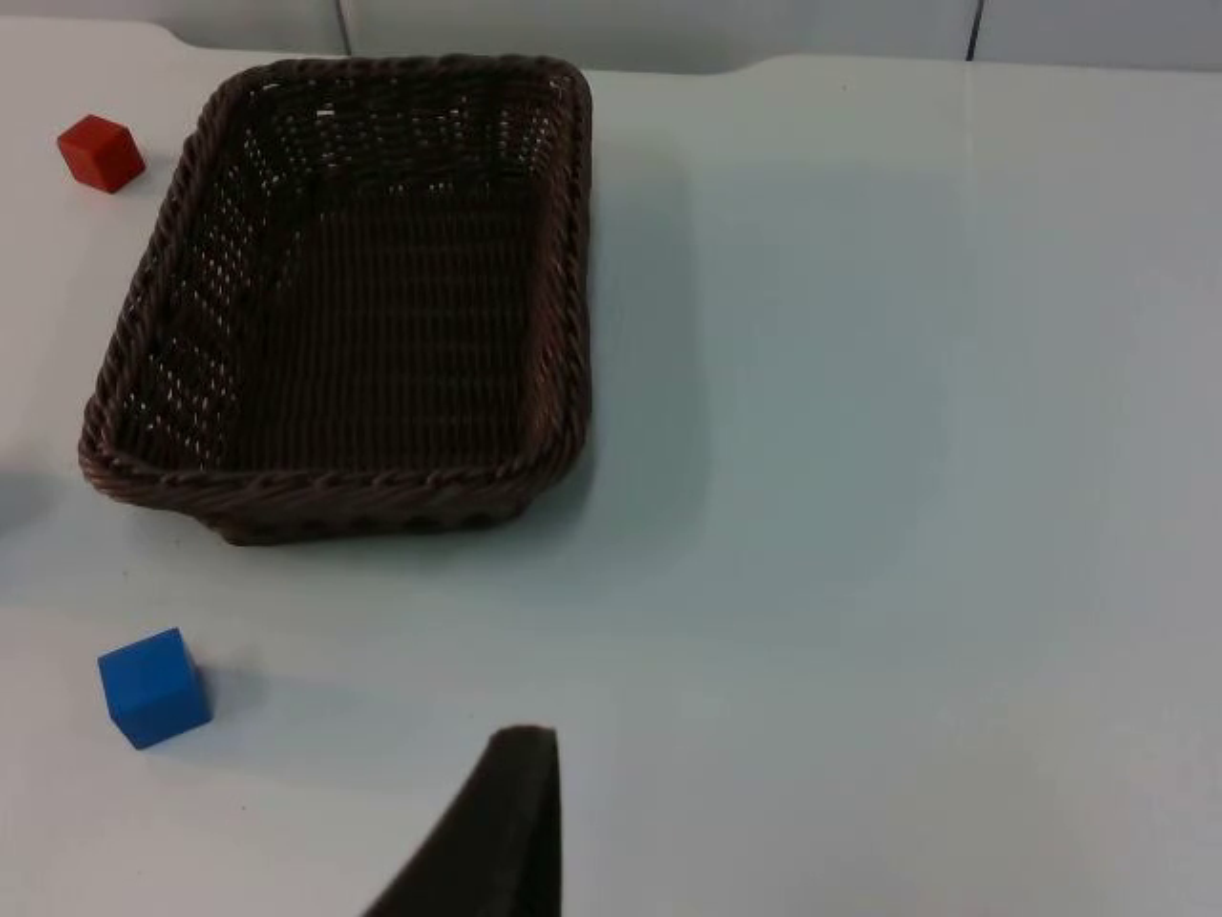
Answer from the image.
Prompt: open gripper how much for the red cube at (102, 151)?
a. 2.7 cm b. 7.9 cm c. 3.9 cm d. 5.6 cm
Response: c

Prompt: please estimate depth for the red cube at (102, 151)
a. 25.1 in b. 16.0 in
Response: a

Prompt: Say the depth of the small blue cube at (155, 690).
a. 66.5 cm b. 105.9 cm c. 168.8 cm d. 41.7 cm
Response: d

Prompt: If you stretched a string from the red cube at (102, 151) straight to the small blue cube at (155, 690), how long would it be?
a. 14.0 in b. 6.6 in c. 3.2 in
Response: a

